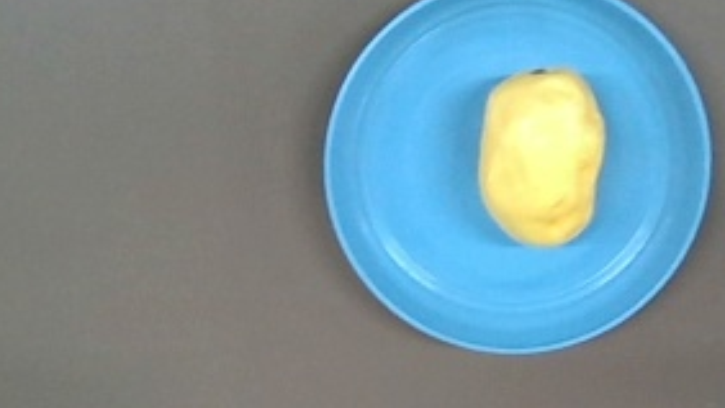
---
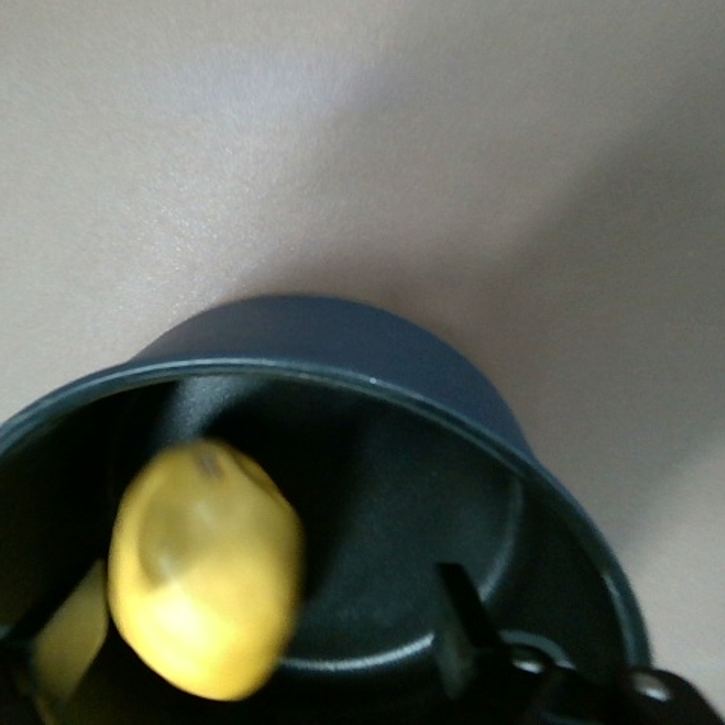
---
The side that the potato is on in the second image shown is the left.
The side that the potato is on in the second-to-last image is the right.
